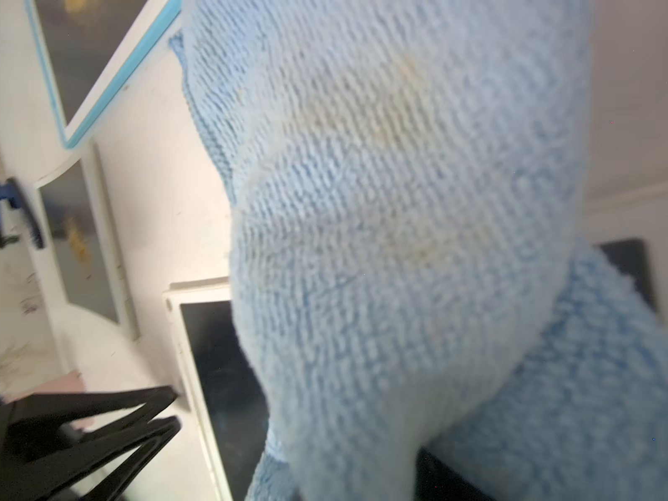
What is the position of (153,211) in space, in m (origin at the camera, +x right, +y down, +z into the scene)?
(-0.112, -0.023, 0.183)

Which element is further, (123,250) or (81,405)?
(123,250)

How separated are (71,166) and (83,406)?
196 millimetres

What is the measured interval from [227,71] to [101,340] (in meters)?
0.354

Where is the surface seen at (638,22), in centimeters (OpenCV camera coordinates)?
(5.6, -3.9, 4.8)

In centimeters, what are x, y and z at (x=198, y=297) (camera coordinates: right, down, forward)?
(-7.5, 2.4, 16.2)

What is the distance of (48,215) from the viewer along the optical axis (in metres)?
0.355

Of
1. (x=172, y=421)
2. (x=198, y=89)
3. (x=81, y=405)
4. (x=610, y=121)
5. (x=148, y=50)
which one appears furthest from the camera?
(x=172, y=421)

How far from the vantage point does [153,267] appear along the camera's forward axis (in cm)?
19.8

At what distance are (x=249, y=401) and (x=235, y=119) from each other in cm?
13.0

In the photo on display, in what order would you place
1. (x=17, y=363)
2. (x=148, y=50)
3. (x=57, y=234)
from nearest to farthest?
1. (x=148, y=50)
2. (x=57, y=234)
3. (x=17, y=363)

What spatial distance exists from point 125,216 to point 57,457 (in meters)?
0.140

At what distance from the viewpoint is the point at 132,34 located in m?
0.154

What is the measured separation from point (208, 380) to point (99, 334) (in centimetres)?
22.7

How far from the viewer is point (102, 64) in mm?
183

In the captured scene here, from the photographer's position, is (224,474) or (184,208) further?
(224,474)

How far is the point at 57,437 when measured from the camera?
17.9 cm

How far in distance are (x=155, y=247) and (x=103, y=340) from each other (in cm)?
20.1

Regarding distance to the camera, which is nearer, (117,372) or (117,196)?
(117,196)

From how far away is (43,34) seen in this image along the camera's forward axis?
239 mm

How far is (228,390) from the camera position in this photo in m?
0.162

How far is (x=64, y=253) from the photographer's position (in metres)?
0.344

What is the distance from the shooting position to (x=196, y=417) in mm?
198
